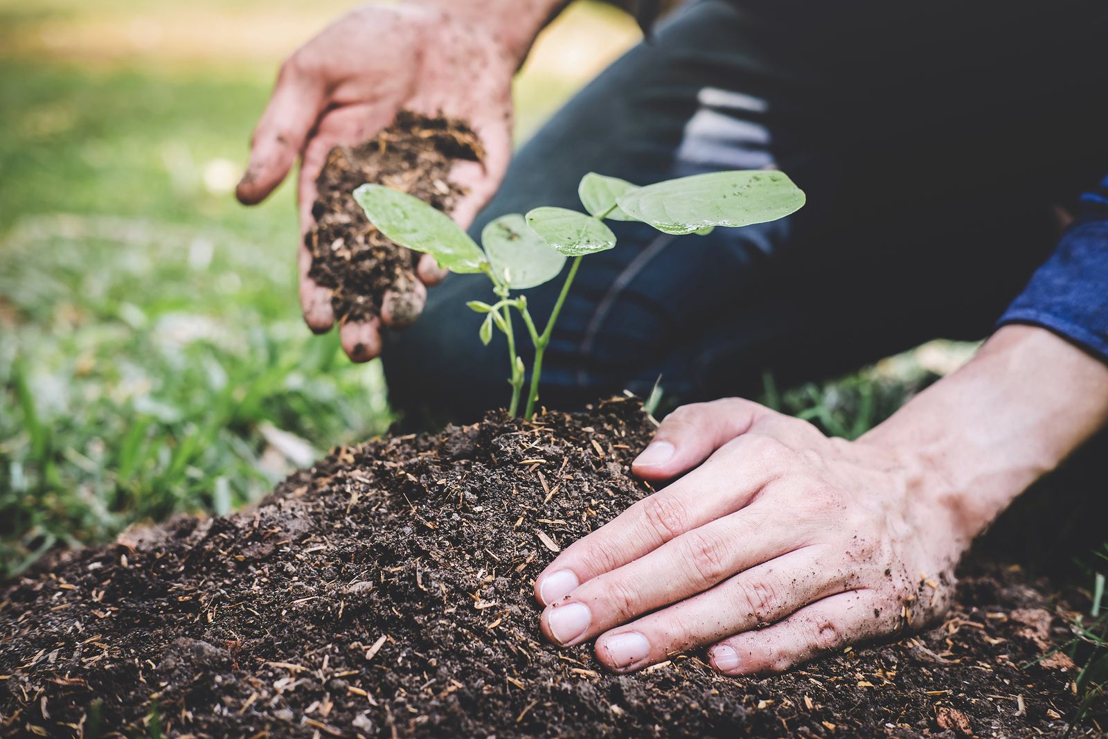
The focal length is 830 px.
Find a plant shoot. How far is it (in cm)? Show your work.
Location: (570, 239)
Opposite edges: (397, 243), (802, 193)
Span in the image = √((802 − 397)² + (243 − 193)²) = 408 px
Real span ≈ 17.0 cm
Depth = focal length × real span ÷ span in the image = 830 × 17.0 ÷ 408 = 34.6 cm
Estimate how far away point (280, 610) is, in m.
0.322
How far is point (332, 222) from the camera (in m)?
0.459
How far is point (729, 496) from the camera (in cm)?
33.3
